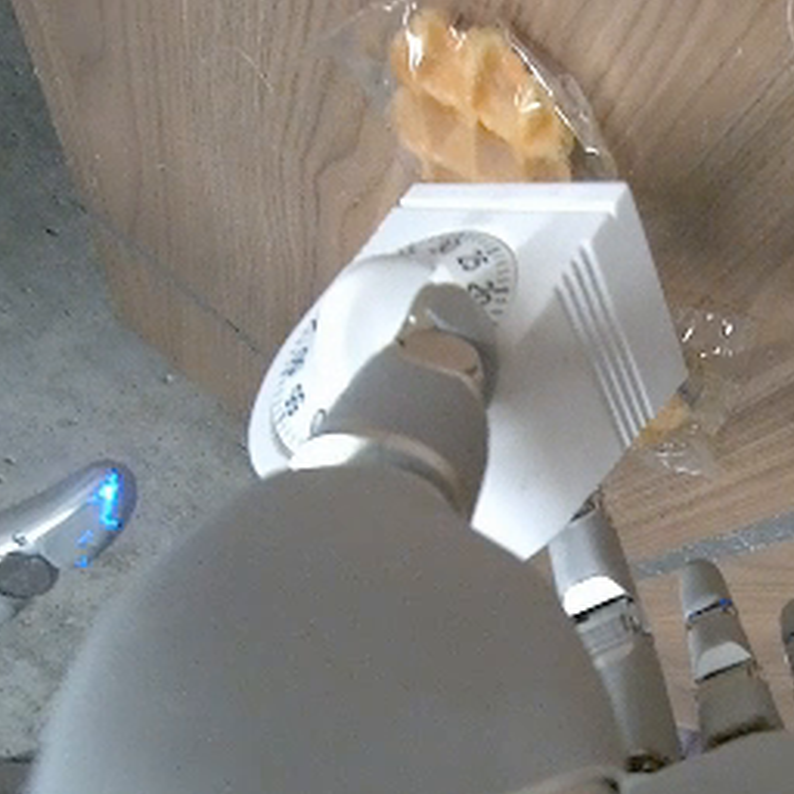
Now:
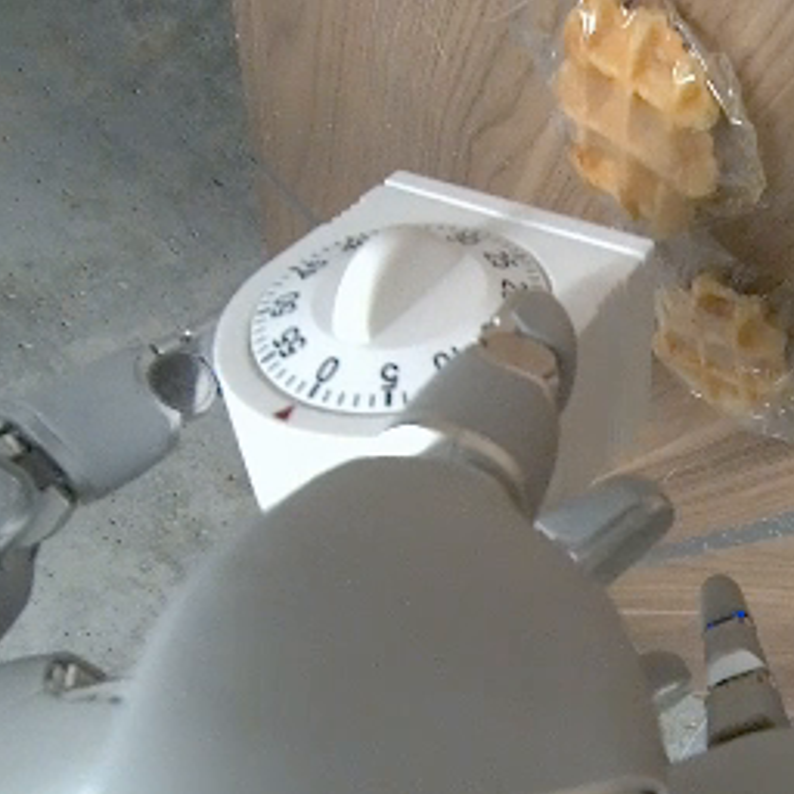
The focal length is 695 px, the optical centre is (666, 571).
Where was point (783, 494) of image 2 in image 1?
[694, 524]
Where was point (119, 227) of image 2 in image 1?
out of view
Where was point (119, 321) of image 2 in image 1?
out of view
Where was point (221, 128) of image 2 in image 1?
[49, 172]
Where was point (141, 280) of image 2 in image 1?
out of view
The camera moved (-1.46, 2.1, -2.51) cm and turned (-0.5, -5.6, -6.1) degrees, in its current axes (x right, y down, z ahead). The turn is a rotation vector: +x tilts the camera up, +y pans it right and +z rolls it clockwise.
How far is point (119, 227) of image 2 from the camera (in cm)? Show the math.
In image 1: out of view, so can't triangulate
Estimated depth ~ 84.8 cm
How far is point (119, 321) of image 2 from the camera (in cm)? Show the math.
In image 1: out of view, so can't triangulate
Estimated depth ~ 84.3 cm
